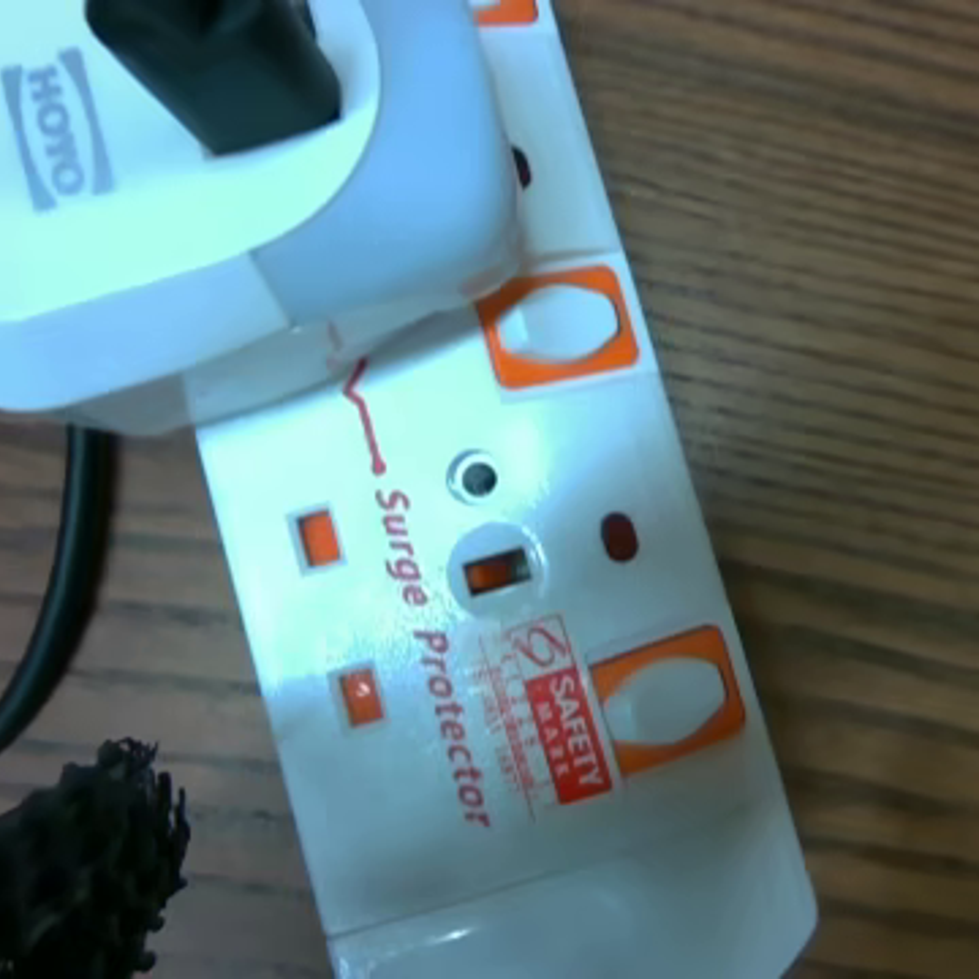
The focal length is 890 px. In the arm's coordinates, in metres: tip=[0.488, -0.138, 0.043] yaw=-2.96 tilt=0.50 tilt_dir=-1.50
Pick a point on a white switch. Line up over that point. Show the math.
White switch: at (670, 694)
Spot straight below the gripper: (612, 757)
Offset right in the picture: about 0.009 m
Offset up in the picture: about 0.008 m
Picture right, in the arm's axes = (cos(yaw), sin(yaw)) = (cos(-2.96), sin(-2.96)) = (-0.984, -0.181)
Picture up, in the arm's axes = (-sin(yaw), cos(yaw)) = (0.181, -0.984)
Move = offset right * picture right + offset up * picture up = 0.009 * (-0.984, -0.181) + 0.008 * (0.181, -0.984) = (-0.007, -0.010) m
New position = tip + move = (0.488, -0.138) + (-0.007, -0.010) = (0.481, -0.148) m
Distance to move = sqrt((-0.007)^2 + (-0.010)^2) = 0.012 m
Lined up before the move (within 0.02 m)? 0.012 < 0.02, so yes
